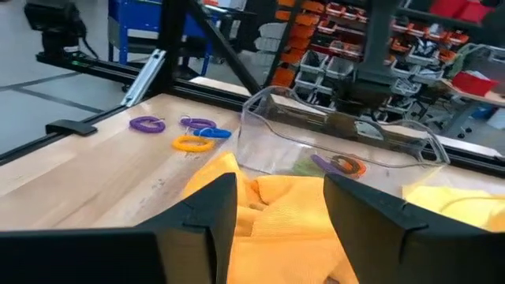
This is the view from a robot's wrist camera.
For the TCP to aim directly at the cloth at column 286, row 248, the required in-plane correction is 2 cm right and 13 cm down.
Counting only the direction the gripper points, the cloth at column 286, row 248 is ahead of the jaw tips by 10 cm.
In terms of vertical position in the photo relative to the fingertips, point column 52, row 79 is further up.
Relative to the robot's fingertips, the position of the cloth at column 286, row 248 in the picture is lower.
